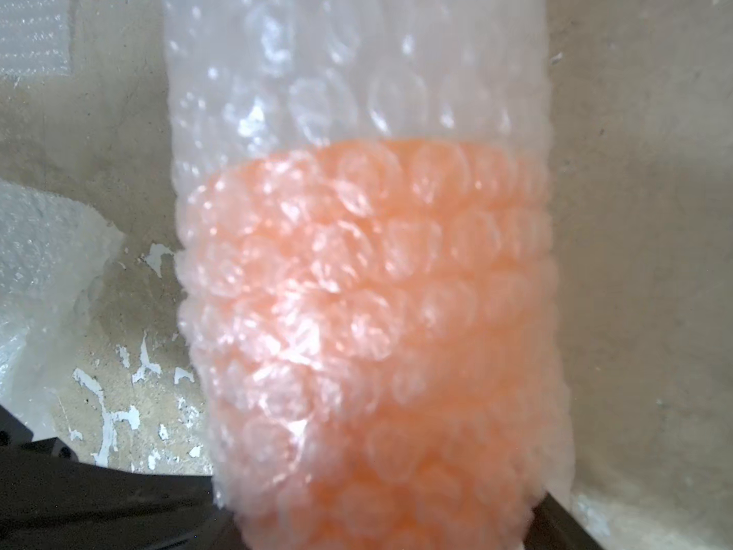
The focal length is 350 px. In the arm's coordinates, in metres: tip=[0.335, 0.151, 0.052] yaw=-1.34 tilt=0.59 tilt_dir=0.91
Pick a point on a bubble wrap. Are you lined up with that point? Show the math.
Bubble wrap: at (2, 342)
Spot straight below the gripper: (434, 448)
Gap right in the image ~ -0.342 m
Gap up in the image ~ 0.021 m
Image right, in the arm's axes = (cos(yaw), sin(yaw)) = (cos(-1.34), sin(-1.34)) = (0.229, -0.973)
Image up, in the arm's axes = (-sin(yaw), cos(yaw)) = (0.973, 0.229)
Move = gap right * image right + gap up * image up = -0.342 * (0.229, -0.973) + 0.021 * (0.973, 0.229) = (-0.058, 0.338) m
Goal = tip + move = (0.335, 0.151) + (-0.058, 0.338) = (0.277, 0.489) m
Length of the move = sqrt((-0.058)**2 + 0.338**2) = 0.343 m
Lined up (within 0.02 m)? 0.343 >= 0.02, so no
